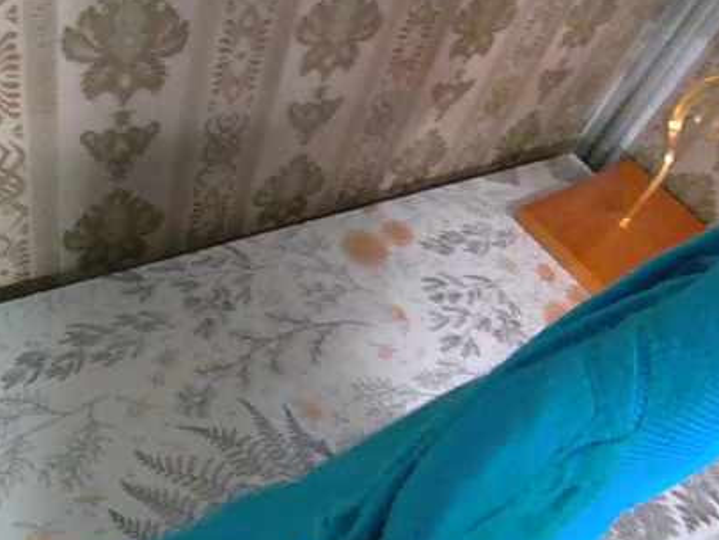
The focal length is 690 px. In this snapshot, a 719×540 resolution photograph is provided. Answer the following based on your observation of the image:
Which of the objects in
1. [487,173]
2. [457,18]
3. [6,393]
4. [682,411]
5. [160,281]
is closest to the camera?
[682,411]

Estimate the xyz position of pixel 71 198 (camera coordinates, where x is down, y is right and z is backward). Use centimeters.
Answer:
(-4.2, -17.2, -42.1)

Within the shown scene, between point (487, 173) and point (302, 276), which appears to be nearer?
point (302, 276)

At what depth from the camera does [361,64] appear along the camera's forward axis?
1.614ft

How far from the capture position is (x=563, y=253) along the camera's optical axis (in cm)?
63.3

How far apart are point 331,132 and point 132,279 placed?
0.589 feet

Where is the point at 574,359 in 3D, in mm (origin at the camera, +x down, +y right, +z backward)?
(12, 28, -90)

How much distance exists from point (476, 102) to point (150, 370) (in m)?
0.365

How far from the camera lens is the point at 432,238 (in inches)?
23.59

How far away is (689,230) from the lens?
0.728 m

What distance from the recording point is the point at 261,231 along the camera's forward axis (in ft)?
1.846

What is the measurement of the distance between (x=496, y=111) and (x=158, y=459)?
1.429ft

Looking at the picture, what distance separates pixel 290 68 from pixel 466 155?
0.880 ft

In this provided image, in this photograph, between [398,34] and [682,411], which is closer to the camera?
[682,411]

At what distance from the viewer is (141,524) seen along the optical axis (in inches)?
14.15

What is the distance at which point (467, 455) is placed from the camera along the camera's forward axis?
7.9 centimetres

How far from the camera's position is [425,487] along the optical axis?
3.02 inches

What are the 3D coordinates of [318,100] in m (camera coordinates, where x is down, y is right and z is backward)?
(-0.116, -0.028, -0.492)

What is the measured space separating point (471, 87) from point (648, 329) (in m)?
0.530

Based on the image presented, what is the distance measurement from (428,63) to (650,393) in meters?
0.477

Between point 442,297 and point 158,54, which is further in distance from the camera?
point 442,297

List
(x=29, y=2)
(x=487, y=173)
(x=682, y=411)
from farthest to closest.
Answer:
(x=487, y=173) > (x=29, y=2) > (x=682, y=411)

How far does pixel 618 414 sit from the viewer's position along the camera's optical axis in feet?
0.290
